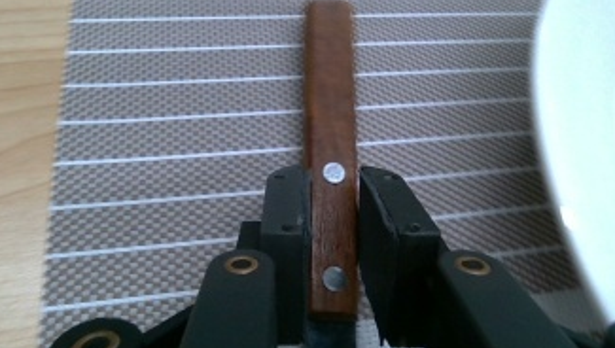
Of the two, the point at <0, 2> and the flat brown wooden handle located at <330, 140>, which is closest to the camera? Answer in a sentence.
Comparing how far the point at <0, 2> and the flat brown wooden handle located at <330, 140> are from the camera, the nearer is the flat brown wooden handle located at <330, 140>.
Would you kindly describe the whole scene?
A black gripper has its two jaws on either side of a brown wooden handle with two silver-coloured rivets. Beneath it is a grey placemat with white stripes on a light wooden surface. The curved edge of a smooth white object, which looks like a dish, is visible on the right.
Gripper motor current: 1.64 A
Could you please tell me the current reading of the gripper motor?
1.64 A
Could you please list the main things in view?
Wooden handle, striped placemat, white dish, wooden table, black gripper
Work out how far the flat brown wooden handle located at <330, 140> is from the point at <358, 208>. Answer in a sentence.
The actual distance between the flat brown wooden handle located at <330, 140> and the point at <358, 208> is close to 1.8 centimeters.
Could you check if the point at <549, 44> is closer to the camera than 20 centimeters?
yes
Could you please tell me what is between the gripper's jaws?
A brown wooden handle with metal rivets
